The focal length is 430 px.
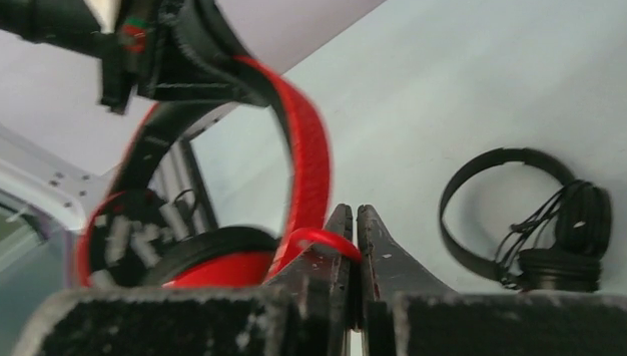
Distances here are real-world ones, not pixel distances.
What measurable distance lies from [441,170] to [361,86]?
0.726 feet

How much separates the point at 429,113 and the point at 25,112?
0.659 metres

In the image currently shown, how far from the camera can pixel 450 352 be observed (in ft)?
0.100

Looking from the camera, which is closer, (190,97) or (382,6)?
(190,97)

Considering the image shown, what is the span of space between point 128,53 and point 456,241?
32.9 centimetres

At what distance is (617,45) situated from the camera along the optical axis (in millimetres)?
492

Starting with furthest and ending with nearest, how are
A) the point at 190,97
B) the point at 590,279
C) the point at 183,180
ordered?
the point at 183,180
the point at 590,279
the point at 190,97

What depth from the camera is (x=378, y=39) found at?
71.7 centimetres

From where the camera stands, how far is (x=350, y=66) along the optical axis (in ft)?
2.340

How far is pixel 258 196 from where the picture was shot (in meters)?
0.646

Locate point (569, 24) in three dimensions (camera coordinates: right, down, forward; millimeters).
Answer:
(349, -209, 545)

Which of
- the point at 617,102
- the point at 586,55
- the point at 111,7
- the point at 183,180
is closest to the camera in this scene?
the point at 111,7

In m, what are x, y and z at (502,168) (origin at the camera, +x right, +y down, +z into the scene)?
(0.219, -0.010, 0.480)

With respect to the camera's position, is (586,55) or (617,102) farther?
(586,55)

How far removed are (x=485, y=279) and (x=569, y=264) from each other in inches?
3.96

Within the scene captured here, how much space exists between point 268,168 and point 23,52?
0.420m

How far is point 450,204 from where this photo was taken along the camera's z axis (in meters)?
0.489

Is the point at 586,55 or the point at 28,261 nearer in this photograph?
the point at 586,55

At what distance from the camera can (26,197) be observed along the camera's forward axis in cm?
49.0

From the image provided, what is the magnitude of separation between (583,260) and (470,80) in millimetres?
313

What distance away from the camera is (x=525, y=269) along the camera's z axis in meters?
0.359

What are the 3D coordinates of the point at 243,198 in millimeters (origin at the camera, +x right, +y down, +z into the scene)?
(-101, 29, 660)

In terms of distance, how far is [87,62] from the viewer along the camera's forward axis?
740 millimetres
